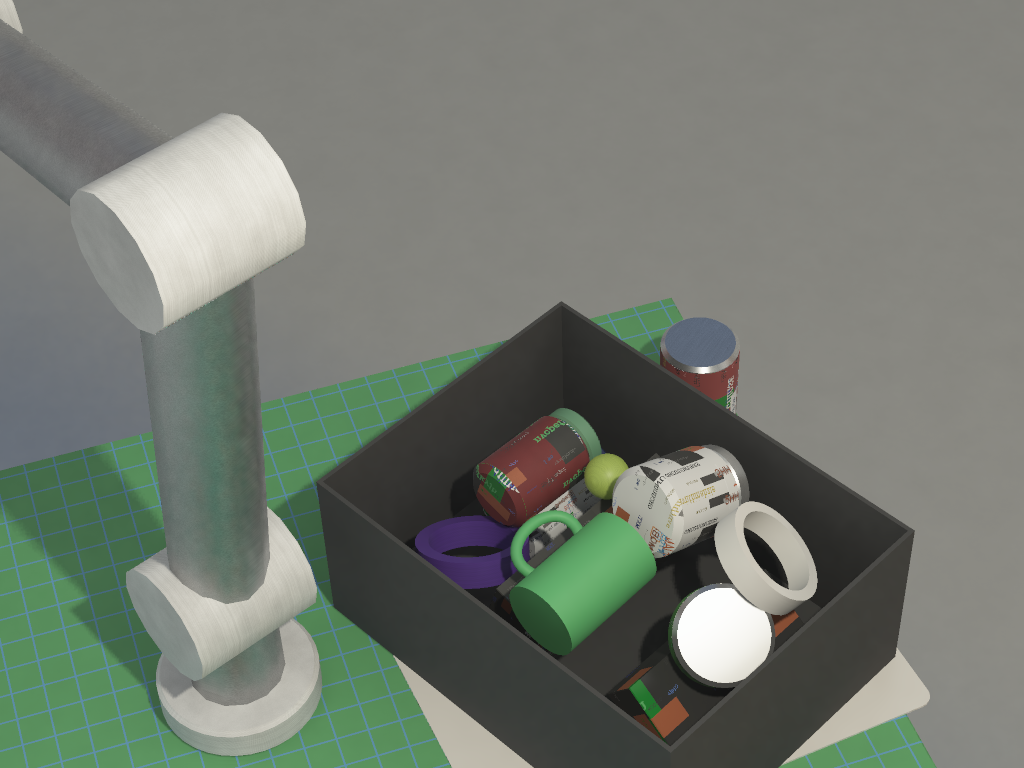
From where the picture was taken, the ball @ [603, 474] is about 190 cm away.
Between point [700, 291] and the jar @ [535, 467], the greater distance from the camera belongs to point [700, 291].
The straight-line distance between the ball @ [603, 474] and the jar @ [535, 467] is 6 cm.
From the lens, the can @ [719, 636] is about 180 cm away.
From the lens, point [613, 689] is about 184 cm away.
